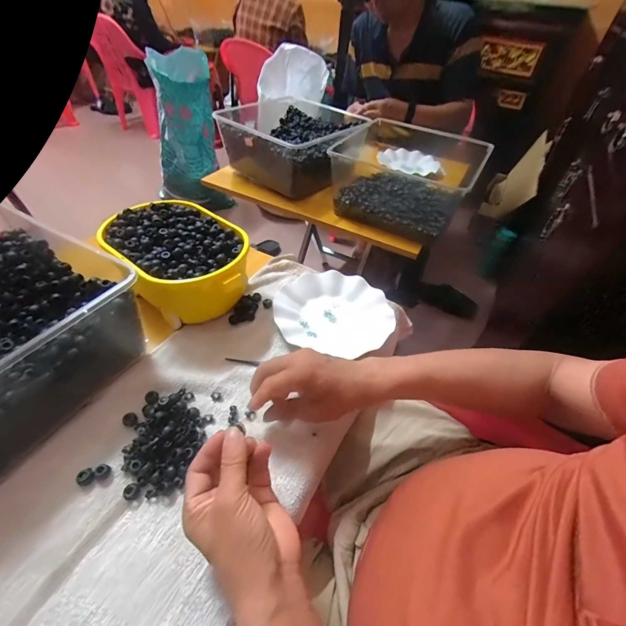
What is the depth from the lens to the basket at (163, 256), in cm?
51.7
